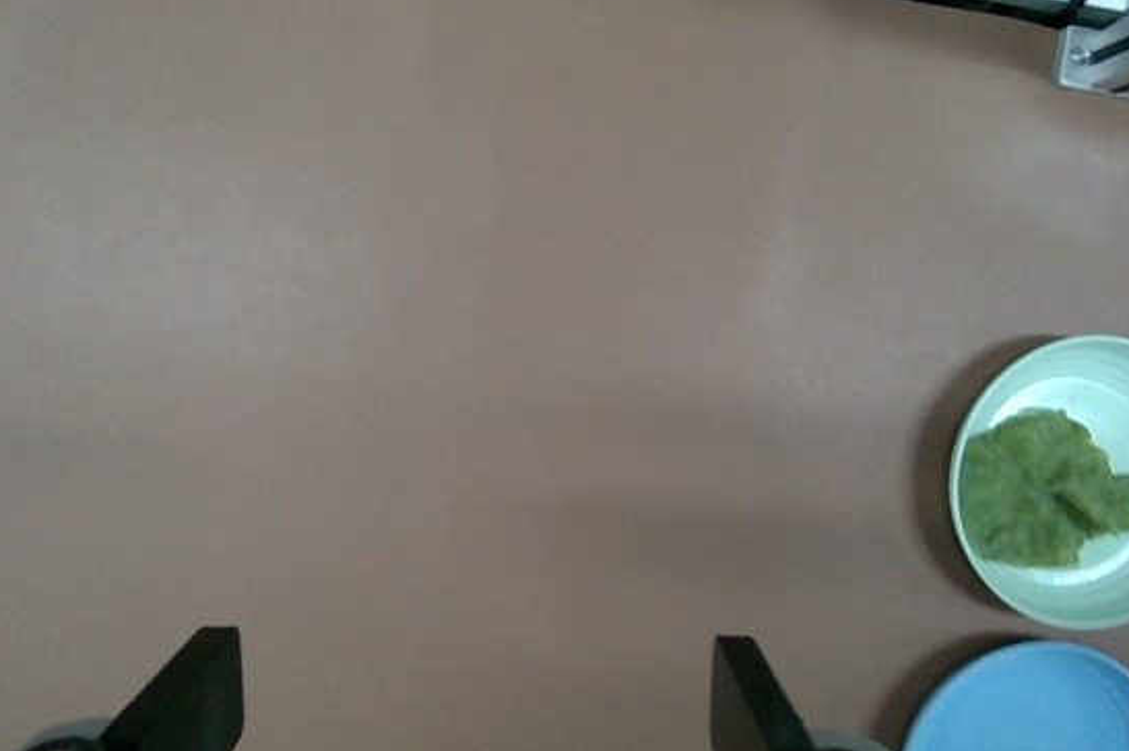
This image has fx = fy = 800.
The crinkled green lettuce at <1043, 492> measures 11 cm across.
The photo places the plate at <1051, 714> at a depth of 56 cm.
